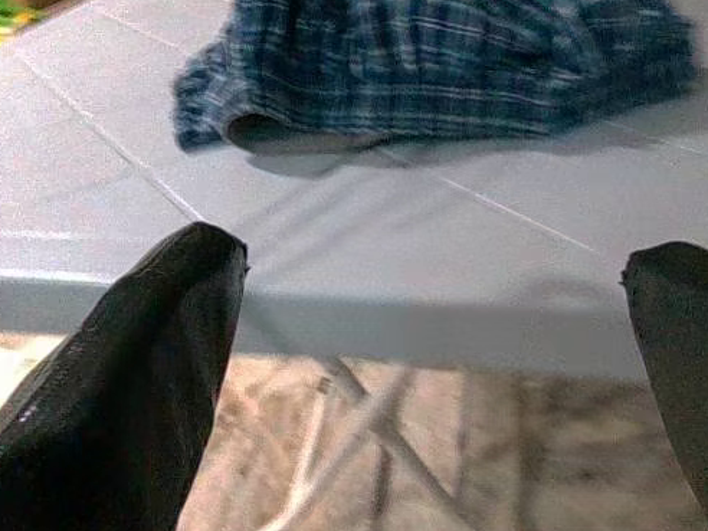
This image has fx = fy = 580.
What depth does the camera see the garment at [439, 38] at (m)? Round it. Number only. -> 0.28
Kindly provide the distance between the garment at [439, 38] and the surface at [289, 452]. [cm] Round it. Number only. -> 84
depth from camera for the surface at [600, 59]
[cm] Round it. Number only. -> 28
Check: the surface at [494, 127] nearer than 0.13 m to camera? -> no
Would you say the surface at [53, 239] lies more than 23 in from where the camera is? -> no
